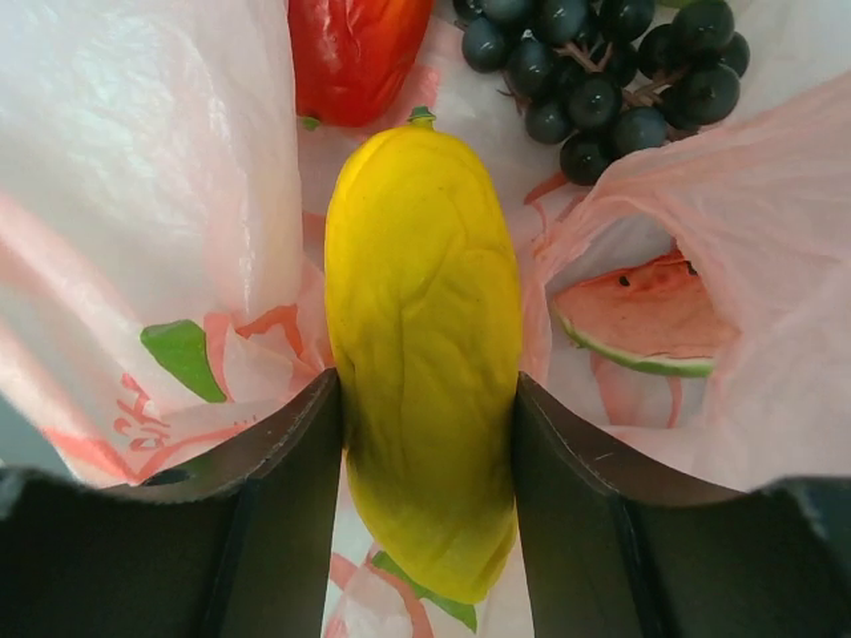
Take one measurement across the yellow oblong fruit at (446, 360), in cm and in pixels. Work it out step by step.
Real span ≈ 4.4 cm
Opposite edges: (337, 366), (519, 356)
Apparent span = sqrt((519 - 337)^2 + (366 - 356)^2) = 182 px
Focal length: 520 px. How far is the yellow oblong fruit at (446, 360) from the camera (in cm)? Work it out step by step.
Depth = focal length * real span / apparent span = 520 * 4.4 / 182 = 12.6 cm
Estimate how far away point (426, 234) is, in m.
0.112
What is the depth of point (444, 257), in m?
0.113
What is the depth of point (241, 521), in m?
0.064
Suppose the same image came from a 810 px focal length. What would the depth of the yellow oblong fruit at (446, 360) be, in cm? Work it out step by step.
Depth = focal length * real span / apparent span = 810 * 4.4 / 182 = 19.6 cm
